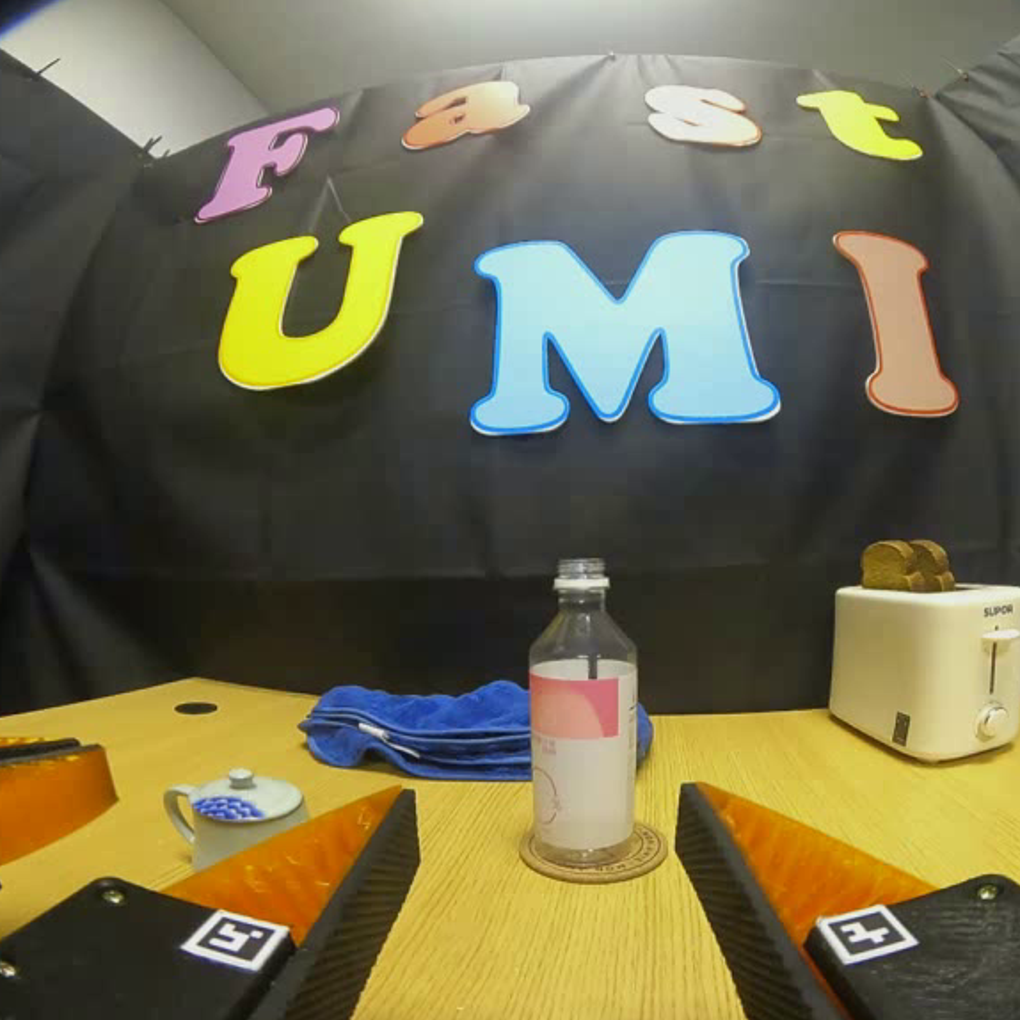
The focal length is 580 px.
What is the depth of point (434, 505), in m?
0.66
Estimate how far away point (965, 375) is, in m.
0.55
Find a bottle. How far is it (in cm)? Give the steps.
Position in the image: (585, 656)
Edges: (530, 711), (635, 711)
Size in pixels = 635 - 530 = 105 px
Actual size ≈ 5.3 cm
Distance from the camera = focal length * actual size / size in pixels = 580 * 5.3 / 105 = 29.3 cm
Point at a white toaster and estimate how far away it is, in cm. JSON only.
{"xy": [933, 647], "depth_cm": 36.6}
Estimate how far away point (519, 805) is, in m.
0.37
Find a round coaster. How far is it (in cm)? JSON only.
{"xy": [624, 869], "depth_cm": 27.0}
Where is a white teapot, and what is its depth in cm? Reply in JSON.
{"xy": [246, 807], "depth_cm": 21.8}
